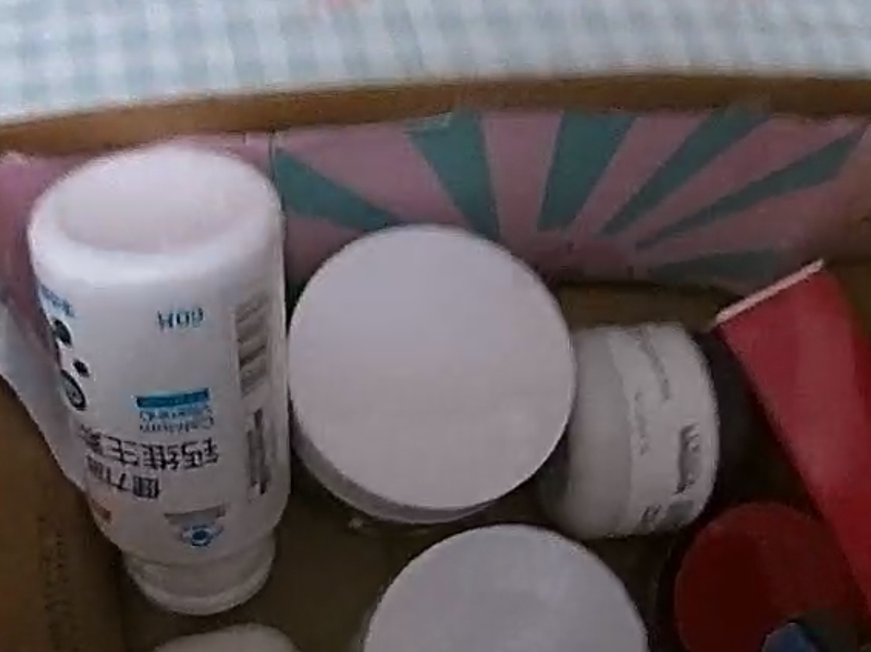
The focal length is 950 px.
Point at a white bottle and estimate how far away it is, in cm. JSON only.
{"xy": [165, 371], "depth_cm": 17.1}
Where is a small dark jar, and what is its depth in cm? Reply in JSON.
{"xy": [634, 425], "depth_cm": 21.7}
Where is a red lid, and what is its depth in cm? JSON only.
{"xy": [751, 595], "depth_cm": 22.2}
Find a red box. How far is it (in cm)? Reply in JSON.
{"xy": [844, 451], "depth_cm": 23.2}
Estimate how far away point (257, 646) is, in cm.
22.5
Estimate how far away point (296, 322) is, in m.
0.214
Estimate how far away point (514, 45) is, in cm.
31.2
